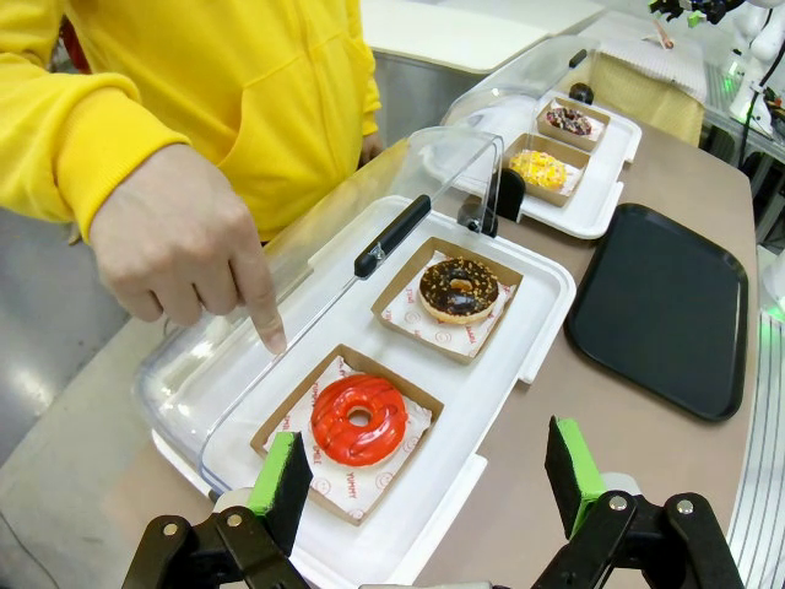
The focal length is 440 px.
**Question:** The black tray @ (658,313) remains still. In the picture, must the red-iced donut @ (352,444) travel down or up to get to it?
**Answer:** up

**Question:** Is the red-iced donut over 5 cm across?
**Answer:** Yes

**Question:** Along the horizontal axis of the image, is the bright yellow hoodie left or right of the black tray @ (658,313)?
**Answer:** left

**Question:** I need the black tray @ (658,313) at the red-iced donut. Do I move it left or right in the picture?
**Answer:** left

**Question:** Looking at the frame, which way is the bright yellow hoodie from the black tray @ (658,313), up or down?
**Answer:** up

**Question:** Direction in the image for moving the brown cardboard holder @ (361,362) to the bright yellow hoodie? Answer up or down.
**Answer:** up

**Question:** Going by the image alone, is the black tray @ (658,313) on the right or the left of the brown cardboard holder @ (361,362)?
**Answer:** right

